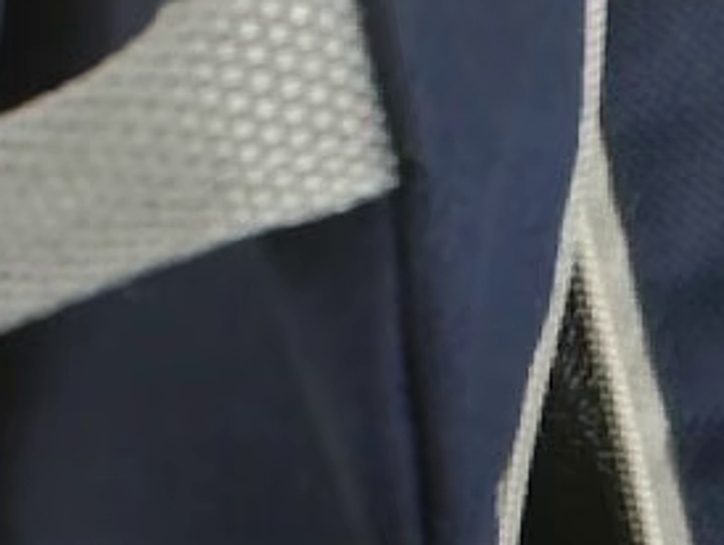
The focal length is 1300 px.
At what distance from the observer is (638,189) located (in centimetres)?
12.9

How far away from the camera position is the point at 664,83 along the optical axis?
128 mm

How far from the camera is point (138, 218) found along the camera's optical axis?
0.106m

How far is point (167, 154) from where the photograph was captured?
0.104m

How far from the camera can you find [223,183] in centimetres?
10.4

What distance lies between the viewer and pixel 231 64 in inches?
4.03

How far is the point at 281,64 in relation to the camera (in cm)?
10.2

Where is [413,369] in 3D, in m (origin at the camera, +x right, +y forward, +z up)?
(0.004, 0.107, -0.008)

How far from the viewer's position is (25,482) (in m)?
0.153

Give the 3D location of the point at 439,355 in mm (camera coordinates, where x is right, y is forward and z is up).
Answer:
(6, 107, -7)

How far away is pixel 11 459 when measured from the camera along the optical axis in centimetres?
15.4

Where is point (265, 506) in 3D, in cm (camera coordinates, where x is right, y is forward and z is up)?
(-1.0, 12.8, -2.3)
